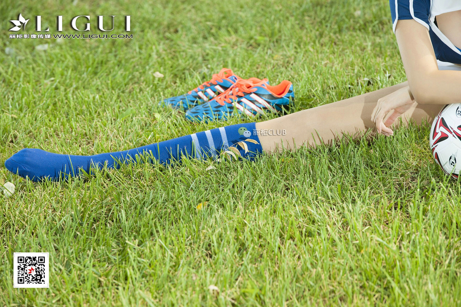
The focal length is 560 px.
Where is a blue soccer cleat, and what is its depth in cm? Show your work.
Position in the image: (245, 101)
Edges: (186, 114), (292, 90)
Size in the image = sqrt((292 - 186)^2 + (114 - 90)^2) = 109 px
True size ≈ 25.5 cm
Depth = focal length * true size / size in the image = 560 * 25.5 / 109 = 131.0 cm
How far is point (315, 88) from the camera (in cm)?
135.1
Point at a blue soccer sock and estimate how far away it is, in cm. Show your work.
Position in the image: (159, 152)
Edges: (8, 168), (257, 139)
Size in the image = sqrt((257 - 8)^2 + (168 - 139)^2) = 251 px
True size ≈ 51.0 cm
Depth = focal length * true size / size in the image = 560 * 51.0 / 251 = 113.8 cm
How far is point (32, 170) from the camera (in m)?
1.10
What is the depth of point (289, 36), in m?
1.66
